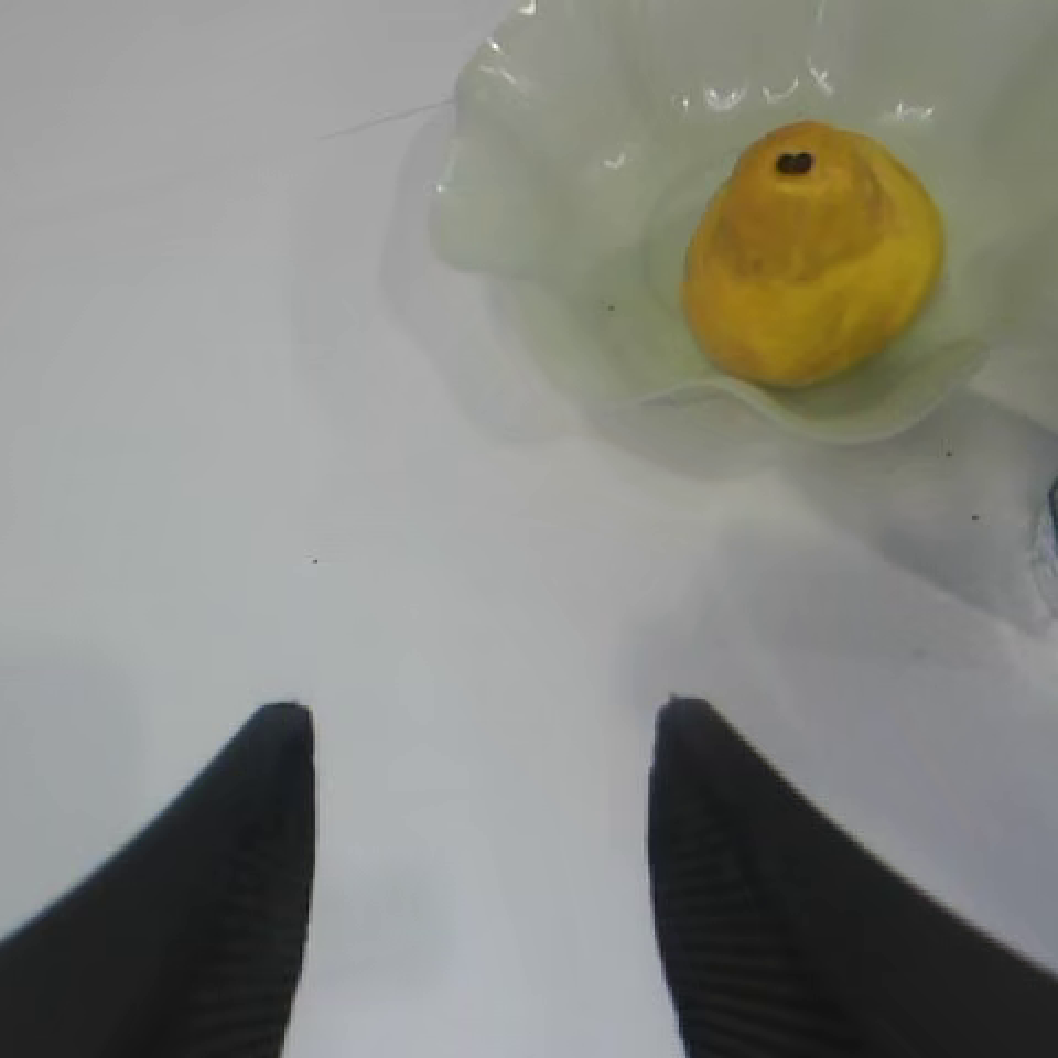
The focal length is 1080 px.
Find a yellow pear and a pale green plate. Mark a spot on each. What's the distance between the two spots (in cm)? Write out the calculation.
Yellow pear: pixel (818, 243), depth ≈ 28.6 cm
Pale green plate: pixel (607, 111), depth ≈ 38.6 cm
Gap across the image ≈ 8.2 cm
Depth gap = 38.6 - 28.6 = 10.0 cm
Straight-line distance = √(gap across the image² + depth gap²) = √(8.2² + 10.0²) = 12.9 cm
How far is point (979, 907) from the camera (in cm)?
26.3
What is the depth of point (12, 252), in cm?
44.8
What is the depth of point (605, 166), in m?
0.390
